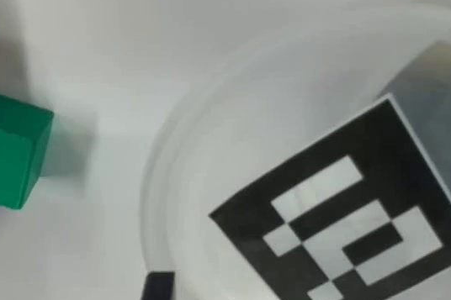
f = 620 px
Prompt: I'm about to grab the black-and-white square marker. How wide is it? (Unit: mm) Tell me briefly.
Response: About 59mm across.

Prompt: Quick check: how far is the translucent lid @ (x=411, y=60) from the black-and-white square marker @ (x=344, y=225)? (Unit: mm) Tell me briefly.
Response: Best guess: 50mm.

